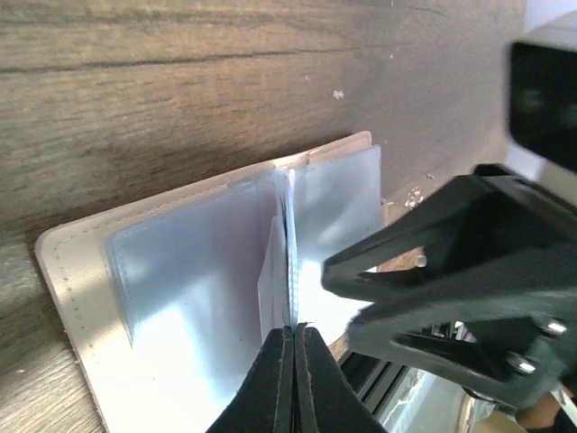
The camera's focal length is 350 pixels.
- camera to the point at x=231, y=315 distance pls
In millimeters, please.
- Maybe 130 mm.
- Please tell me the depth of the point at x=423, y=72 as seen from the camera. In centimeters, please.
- Its depth is about 24.8 cm.
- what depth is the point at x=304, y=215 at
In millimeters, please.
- It's about 154 mm away.
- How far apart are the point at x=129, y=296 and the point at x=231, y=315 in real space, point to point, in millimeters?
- They're about 40 mm apart.
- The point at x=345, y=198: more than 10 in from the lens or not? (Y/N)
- N.
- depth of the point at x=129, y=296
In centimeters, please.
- I'd estimate 10.1 cm.
